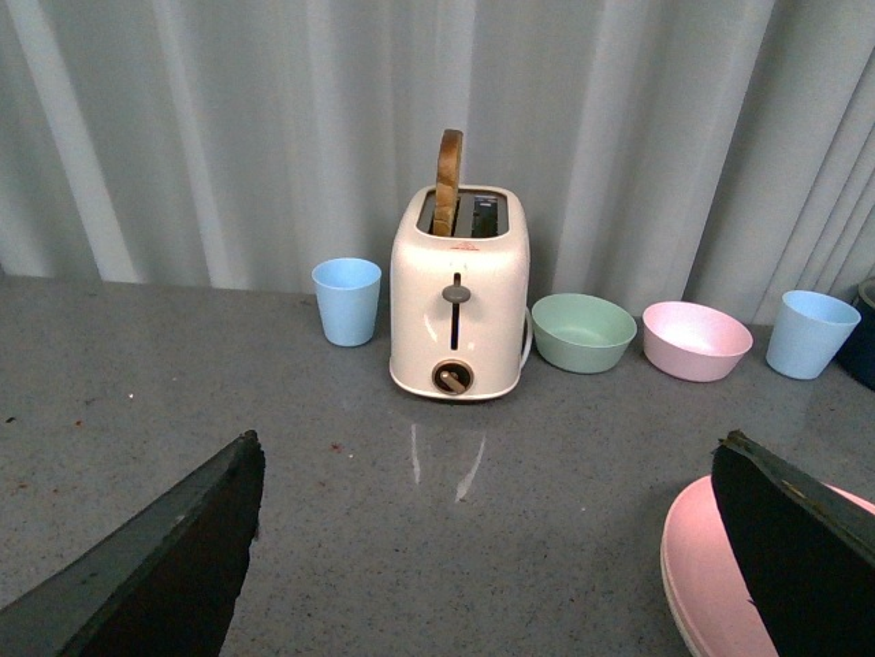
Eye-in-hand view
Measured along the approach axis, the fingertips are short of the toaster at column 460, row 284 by 35.9 cm.
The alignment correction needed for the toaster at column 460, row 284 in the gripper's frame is 1.2 cm to the right and 12.9 cm down.
